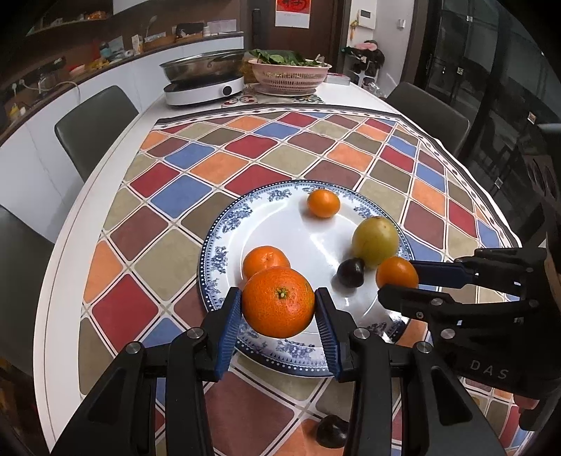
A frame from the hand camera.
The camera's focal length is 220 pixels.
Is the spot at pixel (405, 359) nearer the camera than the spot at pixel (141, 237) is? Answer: Yes.
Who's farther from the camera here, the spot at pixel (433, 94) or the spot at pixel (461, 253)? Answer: spot at pixel (433, 94)
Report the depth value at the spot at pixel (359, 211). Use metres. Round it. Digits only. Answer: 0.24
